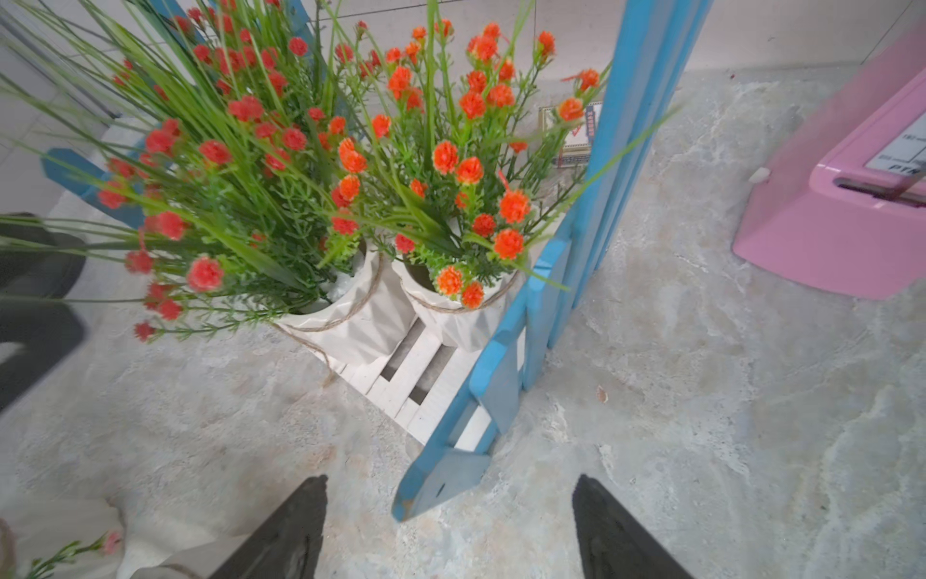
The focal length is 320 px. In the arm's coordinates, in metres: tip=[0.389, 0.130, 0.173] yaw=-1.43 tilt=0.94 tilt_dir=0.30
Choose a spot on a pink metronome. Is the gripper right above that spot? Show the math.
Pink metronome: at (834, 220)
Where the gripper would land: (498, 479)
Error right in the image ~ 0.218 m
Error up in the image ~ 0.136 m
Image right, in the arm's axes = (cos(yaw), sin(yaw)) = (cos(-1.43), sin(-1.43)) = (0.140, -0.990)
Image up, in the arm's axes = (-sin(yaw), cos(yaw)) = (0.990, 0.140)
Move = error right * image right + error up * image up = 0.218 * (0.140, -0.990) + 0.136 * (0.990, 0.140) = (0.165, -0.197) m
Target = tip + move = (0.389, 0.130) + (0.165, -0.197) = (0.554, -0.067) m
Length of the move = sqrt(0.165**2 + (-0.197)**2) = 0.257 m
Lined up (within 0.02 m)? 0.257 >= 0.02, so no
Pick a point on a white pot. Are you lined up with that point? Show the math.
White pot: at (358, 332)
Where the gripper would land: (498, 479)
Error right in the image ~ -0.088 m
Error up in the image ~ 0.086 m
Image right, in the arm's axes = (cos(yaw), sin(yaw)) = (cos(-1.43), sin(-1.43)) = (0.140, -0.990)
Image up, in the arm's axes = (-sin(yaw), cos(yaw)) = (0.990, 0.140)
Move = error right * image right + error up * image up = -0.088 * (0.140, -0.990) + 0.086 * (0.990, 0.140) = (0.073, 0.099) m
Target = tip + move = (0.389, 0.130) + (0.073, 0.099) = (0.462, 0.229) m
Length of the move = sqrt(0.073**2 + 0.099**2) = 0.123 m
Lined up (within 0.02 m)? 0.123 >= 0.02, so no
